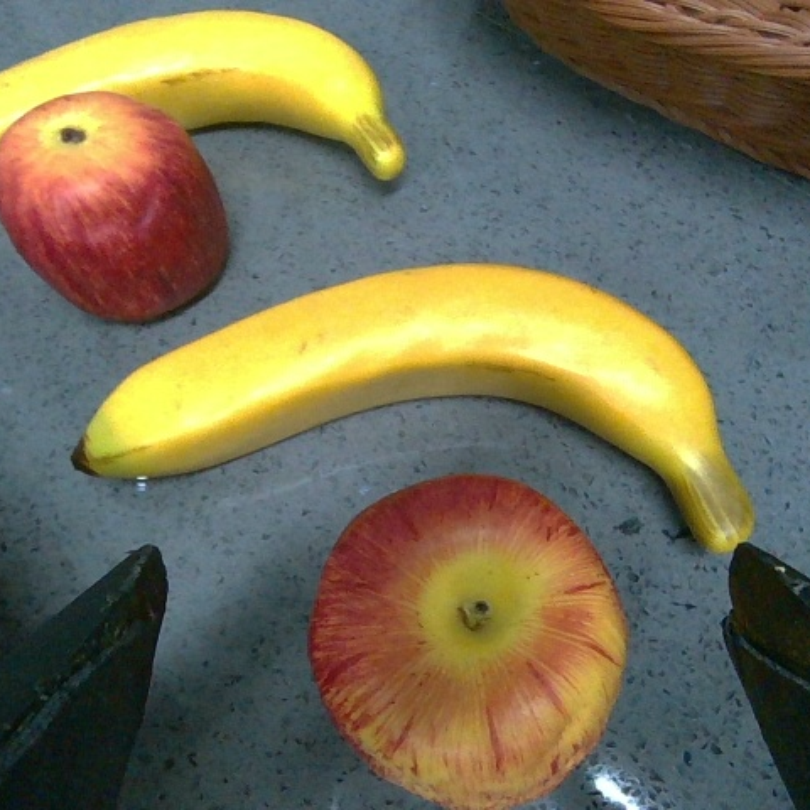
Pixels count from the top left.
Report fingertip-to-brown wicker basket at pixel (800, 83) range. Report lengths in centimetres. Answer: Approx. 19.4 cm.
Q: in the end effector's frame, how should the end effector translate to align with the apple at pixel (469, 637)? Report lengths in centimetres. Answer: 0.9 cm right, 3.0 cm down.
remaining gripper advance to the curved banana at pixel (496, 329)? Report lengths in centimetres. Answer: Approx. 9.9 cm.
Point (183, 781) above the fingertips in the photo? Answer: No.
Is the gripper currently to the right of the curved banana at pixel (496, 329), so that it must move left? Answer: No.
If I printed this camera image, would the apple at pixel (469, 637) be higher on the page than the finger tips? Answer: No.
